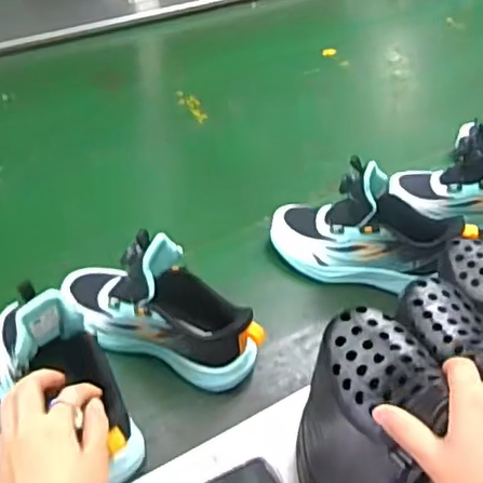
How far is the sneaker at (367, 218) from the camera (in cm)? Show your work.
Edge pixels: (276, 209), (402, 292)
Physical size parallel to the image plane ≈ 17.5 cm
Apparent size = sqrt((402 - 276)^2 + (292 - 209)^2) = 151 px
Focal length ≈ 660 px
Depth = focal length * physical size / apparent size = 660 * 17.5 / 151 = 76.5 cm
